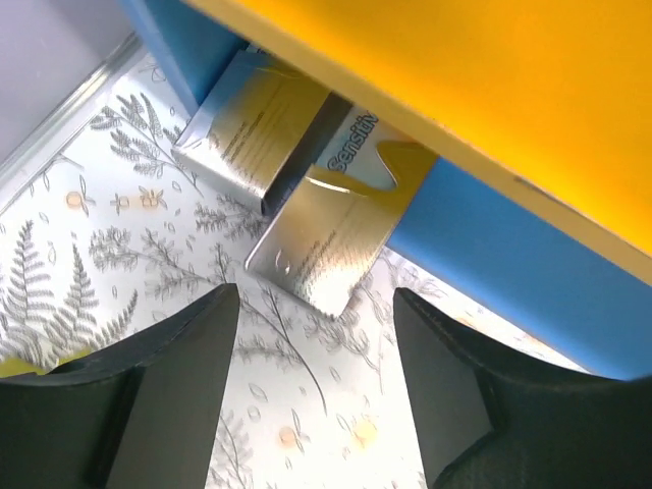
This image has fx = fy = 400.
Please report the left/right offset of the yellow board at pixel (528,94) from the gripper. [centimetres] right 5.0 centimetres
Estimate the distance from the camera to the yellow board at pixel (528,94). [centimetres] 9.1 centimetres
